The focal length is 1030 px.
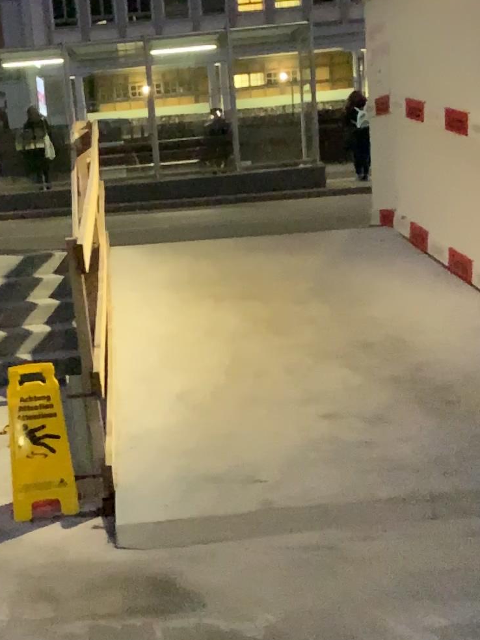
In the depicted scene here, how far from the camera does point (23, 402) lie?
4.43 m

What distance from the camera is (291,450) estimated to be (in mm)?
4576

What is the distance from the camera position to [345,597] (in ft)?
10.9

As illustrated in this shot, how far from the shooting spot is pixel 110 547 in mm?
3767

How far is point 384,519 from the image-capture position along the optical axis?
154 inches

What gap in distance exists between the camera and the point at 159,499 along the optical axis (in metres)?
4.13
